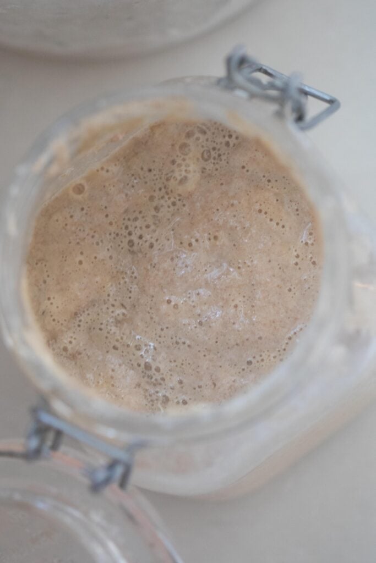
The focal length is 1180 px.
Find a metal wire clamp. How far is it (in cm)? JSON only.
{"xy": [276, 88], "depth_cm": 33.7}
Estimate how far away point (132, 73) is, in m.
0.434
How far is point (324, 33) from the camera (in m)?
0.426
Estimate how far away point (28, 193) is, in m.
0.332
